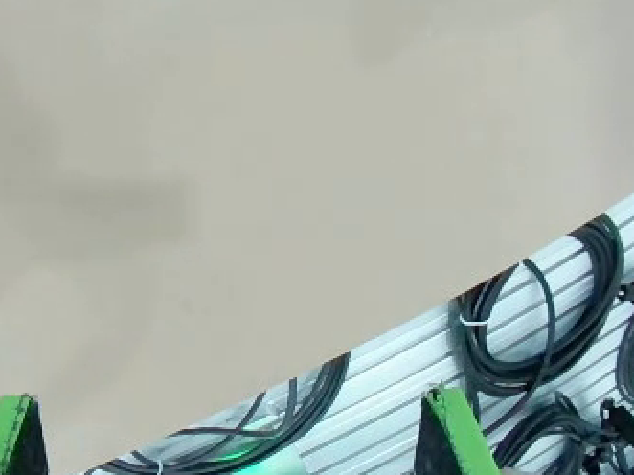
The depth of the surface at 261,186 is 300 mm.
The camera is separated from the surface at 60,249 by 279 mm.
A straight line from the surface at 531,150 to the surface at 261,186 would be 144 mm long.
The surface at 366,364 sits deeper in the scene than the surface at 518,8, by 254 mm.
